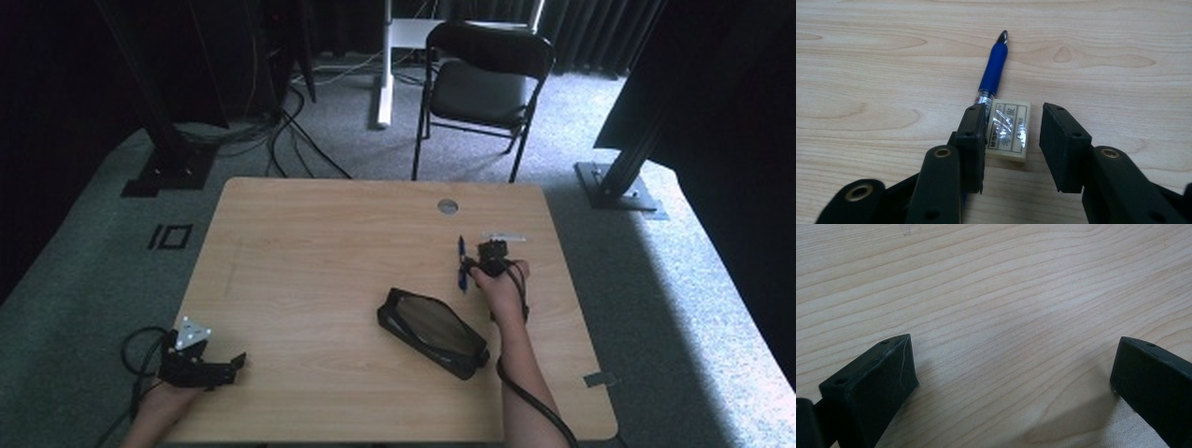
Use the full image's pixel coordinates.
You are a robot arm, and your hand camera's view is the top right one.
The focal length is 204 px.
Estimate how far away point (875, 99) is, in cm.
14.2
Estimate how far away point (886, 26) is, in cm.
17.4
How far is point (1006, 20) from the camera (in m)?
0.163
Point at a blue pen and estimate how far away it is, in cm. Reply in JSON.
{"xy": [992, 74], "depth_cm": 13.0}
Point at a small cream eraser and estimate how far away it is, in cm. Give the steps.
Pixel: (1008, 130)
Opposite edges: (1005, 158), (1011, 101)
Size in pixels = sqrt((1011 - 1005)**2 + (158 - 101)**2) = 57 px
Physical size ~ 3.2 cm
Depth = focal length * physical size / size in pixels = 204 * 3.2 / 57 = 11.5 cm
